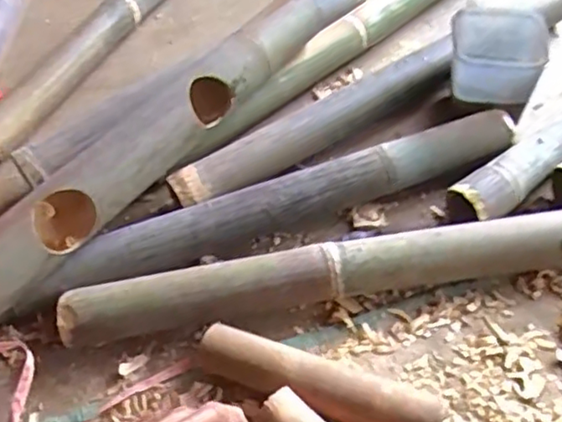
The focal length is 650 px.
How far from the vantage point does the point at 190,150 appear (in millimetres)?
752

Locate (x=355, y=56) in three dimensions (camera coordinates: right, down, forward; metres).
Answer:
(0.104, -0.215, 0.893)

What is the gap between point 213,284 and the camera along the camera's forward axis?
2.175 ft

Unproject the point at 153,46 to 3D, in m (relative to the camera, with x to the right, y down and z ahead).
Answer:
(-0.191, -0.247, 0.967)

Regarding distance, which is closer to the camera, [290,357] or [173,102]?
[290,357]

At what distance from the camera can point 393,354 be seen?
655 millimetres

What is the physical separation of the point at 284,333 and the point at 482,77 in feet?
1.223

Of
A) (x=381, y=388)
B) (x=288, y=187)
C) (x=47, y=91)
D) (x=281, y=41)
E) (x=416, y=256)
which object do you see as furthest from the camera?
(x=47, y=91)

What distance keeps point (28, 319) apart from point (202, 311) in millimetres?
197

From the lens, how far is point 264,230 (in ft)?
2.416

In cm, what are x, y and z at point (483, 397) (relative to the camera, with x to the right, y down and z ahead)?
(19.3, 17.7, 61.7)

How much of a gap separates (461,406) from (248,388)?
20.4 cm

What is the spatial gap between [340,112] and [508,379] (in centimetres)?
36.4

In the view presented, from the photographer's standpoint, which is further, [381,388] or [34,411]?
[34,411]

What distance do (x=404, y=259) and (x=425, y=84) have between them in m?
0.281

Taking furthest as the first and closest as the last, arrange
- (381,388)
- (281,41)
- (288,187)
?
(281,41) > (288,187) > (381,388)

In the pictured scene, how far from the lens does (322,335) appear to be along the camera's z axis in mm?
677

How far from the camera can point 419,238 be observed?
66.4 cm

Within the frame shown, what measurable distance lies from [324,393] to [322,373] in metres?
0.018

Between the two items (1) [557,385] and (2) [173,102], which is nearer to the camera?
(1) [557,385]

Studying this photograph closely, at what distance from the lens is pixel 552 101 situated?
830 mm

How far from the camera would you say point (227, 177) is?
757 millimetres

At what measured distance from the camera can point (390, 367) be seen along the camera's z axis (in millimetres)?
644
